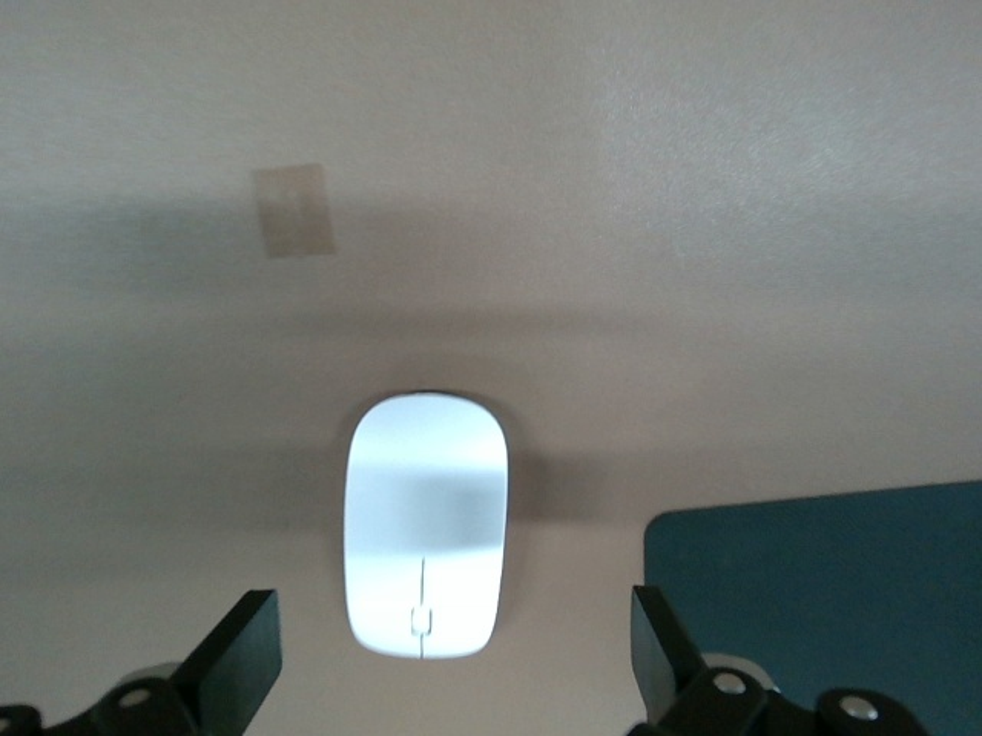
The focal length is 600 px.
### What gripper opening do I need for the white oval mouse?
approximately 5.9 centimeters

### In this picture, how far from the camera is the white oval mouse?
approximately 21.6 centimeters

